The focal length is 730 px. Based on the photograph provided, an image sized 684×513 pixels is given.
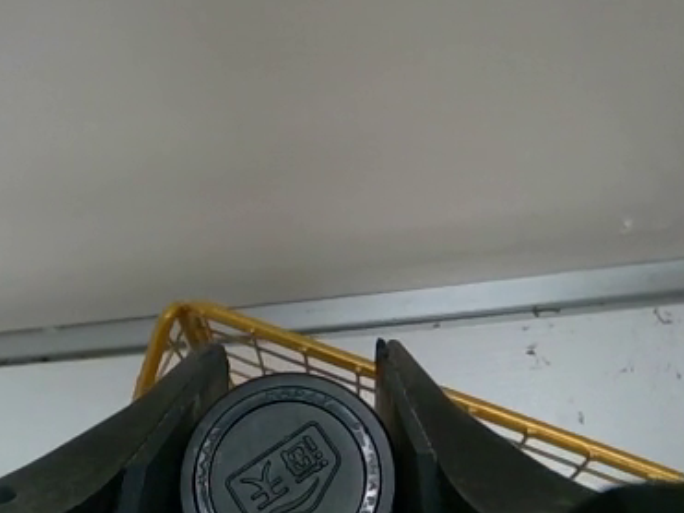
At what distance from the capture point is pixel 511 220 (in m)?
0.411

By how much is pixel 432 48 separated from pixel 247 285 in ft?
0.636

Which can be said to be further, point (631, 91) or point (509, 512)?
point (631, 91)

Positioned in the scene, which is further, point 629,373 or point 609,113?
point 629,373

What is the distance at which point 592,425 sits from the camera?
15.72 inches

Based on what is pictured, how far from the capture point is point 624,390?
1.344 feet

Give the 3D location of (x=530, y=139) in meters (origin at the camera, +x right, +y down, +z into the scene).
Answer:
(0.091, -0.057, 0.355)

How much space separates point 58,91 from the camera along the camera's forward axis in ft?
0.965

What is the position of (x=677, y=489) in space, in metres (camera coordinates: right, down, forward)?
(0.016, 0.011, 0.034)

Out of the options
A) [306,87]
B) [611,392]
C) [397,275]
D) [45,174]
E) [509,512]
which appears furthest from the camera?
[397,275]

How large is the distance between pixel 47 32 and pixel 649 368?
354 millimetres

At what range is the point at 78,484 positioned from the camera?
0.078 metres

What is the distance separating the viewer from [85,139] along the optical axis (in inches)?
12.54

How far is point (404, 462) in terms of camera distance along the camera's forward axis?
9.8 cm

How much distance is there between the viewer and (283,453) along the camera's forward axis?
0.331 feet

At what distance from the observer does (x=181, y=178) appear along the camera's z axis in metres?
0.349

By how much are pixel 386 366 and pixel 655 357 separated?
0.341 meters

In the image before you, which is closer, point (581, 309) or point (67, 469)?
point (67, 469)

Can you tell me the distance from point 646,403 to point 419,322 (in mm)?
134

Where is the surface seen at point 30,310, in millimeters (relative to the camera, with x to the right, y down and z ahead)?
(-187, 33, 432)

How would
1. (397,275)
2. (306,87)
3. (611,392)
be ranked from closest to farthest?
(306,87) < (611,392) < (397,275)

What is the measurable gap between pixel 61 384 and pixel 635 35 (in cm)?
34.7

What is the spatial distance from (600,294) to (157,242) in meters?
0.267
